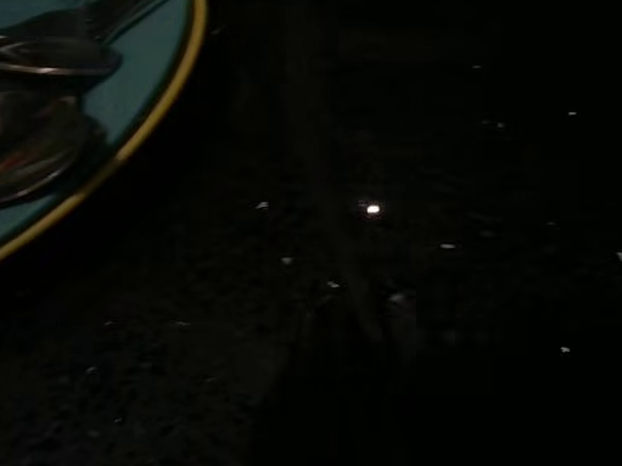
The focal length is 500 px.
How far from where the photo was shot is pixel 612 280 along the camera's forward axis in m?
0.12

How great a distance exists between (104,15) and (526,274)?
0.16m

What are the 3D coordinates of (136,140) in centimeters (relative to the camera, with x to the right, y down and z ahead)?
(-4.9, -2.6, 14.0)

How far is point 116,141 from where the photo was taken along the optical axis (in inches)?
5.53

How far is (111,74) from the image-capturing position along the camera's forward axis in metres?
0.16

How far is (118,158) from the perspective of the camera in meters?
0.14

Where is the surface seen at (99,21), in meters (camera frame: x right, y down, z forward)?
(-0.074, -0.074, 0.173)

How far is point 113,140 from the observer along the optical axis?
0.462 feet

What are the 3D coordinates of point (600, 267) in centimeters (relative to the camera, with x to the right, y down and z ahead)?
(7.5, 0.9, 12.3)

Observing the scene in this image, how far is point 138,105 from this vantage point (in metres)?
0.15

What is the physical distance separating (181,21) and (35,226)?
0.260 ft

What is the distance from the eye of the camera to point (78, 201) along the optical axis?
13.3 cm

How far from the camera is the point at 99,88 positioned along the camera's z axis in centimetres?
15.4

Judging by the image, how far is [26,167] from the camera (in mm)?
129

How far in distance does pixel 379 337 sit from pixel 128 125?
0.317ft
